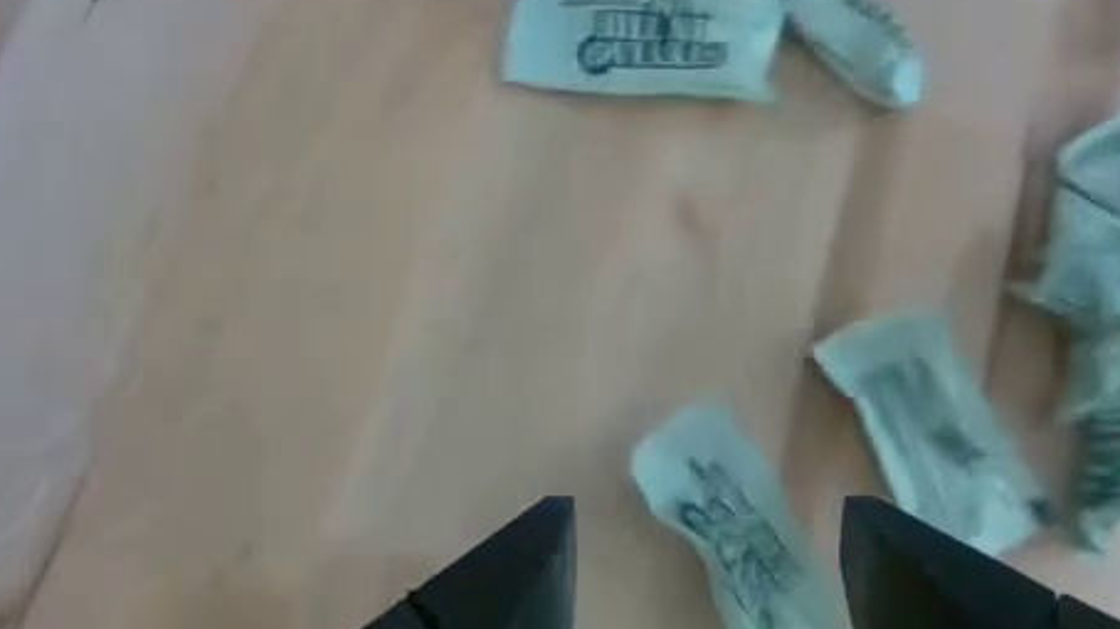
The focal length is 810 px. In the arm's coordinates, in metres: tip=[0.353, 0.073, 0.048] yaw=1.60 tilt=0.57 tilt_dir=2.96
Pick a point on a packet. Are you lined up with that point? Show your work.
Packet: pixel (746, 578)
Going straight down, the gripper lands at: (662, 545)
Gap right in the image ≈ 0.017 m
Gap up in the image ≈ -0.006 m
Image right, in the arm's axes = (cos(yaw), sin(yaw)) = (cos(1.60), sin(1.60)) = (-0.029, 1.000)
Image up, in the arm's axes = (-sin(yaw), cos(yaw)) = (-1.000, -0.029)
Move = gap right * image right + gap up * image up = 0.017 * (-0.029, 1.000) + (-0.006) * (-1.000, -0.029) = (0.006, 0.017) m
New position = tip + move = (0.353, 0.073) + (0.006, 0.017) = (0.359, 0.090) m
Distance to move = sqrt(0.006^2 + 0.017^2) = 0.018 m
Lined up (within 0.02 m)? 0.018 < 0.02, so yes
